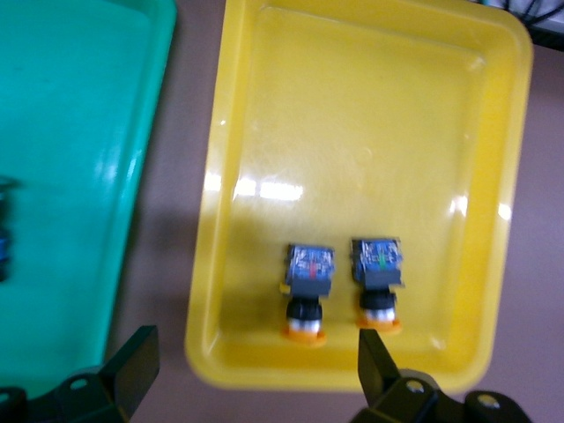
farther from viewpoint the spot at x=93, y=363 vs the spot at x=415, y=93: the spot at x=415, y=93
depth at the yellow tray at x=370, y=132: 30.3 centimetres
the spot at x=100, y=322 z-depth: 24.6 centimetres
sensor-to-spot at x=352, y=102 distance: 30.0 centimetres
viewer distance to the spot at x=71, y=81: 25.9 centimetres
depth of the spot at x=522, y=173: 33.5 centimetres
sensor-to-spot at x=393, y=123 distance: 30.7 centimetres
